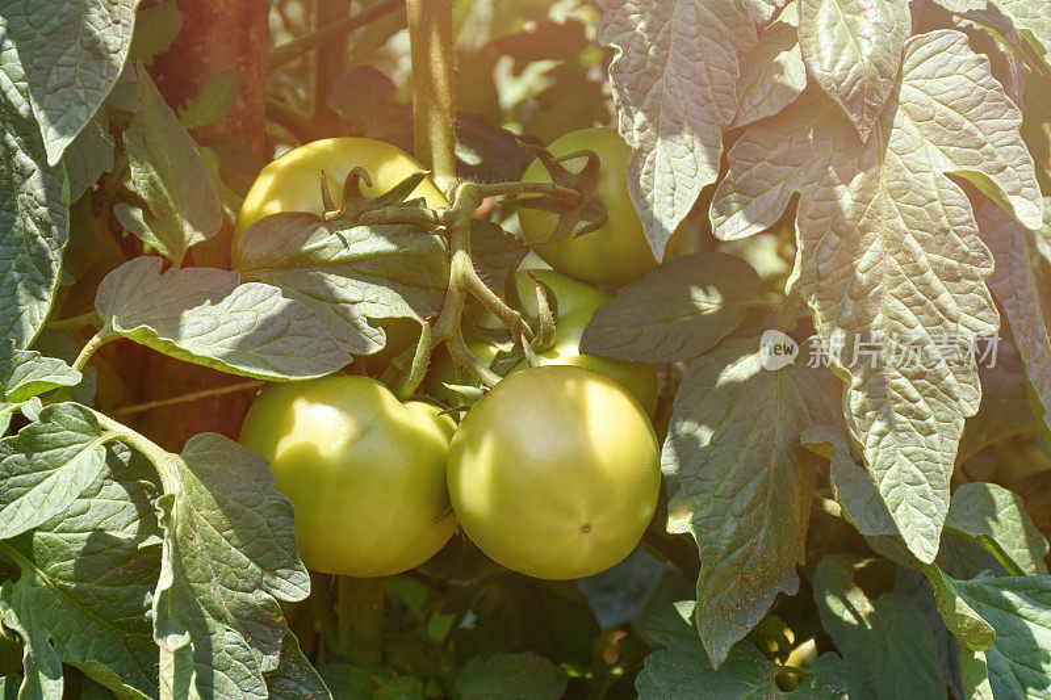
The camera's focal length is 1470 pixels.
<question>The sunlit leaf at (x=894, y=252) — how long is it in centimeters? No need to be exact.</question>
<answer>16 centimetres</answer>
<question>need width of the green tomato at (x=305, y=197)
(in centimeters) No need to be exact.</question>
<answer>7 centimetres</answer>
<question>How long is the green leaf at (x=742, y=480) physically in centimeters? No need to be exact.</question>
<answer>10 centimetres</answer>
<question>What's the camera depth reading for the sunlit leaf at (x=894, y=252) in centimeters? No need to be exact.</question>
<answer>45 centimetres</answer>
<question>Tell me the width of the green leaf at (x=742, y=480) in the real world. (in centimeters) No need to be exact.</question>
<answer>5 centimetres</answer>
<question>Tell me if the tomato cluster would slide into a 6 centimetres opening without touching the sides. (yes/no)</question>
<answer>No</answer>
